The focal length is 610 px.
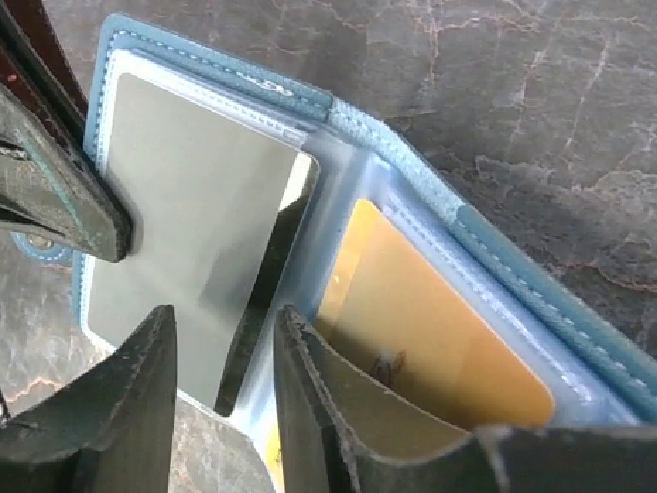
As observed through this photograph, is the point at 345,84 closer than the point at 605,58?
No

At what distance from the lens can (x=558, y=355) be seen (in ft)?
0.338

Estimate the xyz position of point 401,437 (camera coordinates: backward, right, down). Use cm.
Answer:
(-7.5, 0.8, 2.3)

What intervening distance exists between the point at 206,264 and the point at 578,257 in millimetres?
89

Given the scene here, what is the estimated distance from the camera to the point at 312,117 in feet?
0.436

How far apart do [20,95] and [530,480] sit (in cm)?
15.1

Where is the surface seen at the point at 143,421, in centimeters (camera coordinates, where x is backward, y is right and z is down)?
(-8.9, -2.8, 2.7)

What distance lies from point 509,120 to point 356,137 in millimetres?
57

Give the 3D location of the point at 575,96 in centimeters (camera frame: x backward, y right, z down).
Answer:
(-15.9, 5.9, -3.6)

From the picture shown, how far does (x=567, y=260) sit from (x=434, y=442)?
9.5 cm

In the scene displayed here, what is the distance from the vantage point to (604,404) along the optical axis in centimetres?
9.9

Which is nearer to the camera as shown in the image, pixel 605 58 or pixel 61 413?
pixel 61 413

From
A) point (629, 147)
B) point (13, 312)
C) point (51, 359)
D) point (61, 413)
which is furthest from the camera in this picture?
point (13, 312)

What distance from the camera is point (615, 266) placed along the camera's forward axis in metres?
0.150

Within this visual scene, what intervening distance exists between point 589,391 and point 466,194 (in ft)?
0.267

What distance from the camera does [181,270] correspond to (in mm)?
155

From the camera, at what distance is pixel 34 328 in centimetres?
31.2

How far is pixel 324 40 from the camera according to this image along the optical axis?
0.688 ft

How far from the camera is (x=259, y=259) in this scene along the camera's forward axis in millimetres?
144

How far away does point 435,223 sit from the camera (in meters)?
0.117

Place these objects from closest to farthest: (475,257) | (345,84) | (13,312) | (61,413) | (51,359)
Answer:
(61,413) → (475,257) → (345,84) → (51,359) → (13,312)

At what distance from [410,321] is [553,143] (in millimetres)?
69

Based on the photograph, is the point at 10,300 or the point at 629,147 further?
the point at 10,300
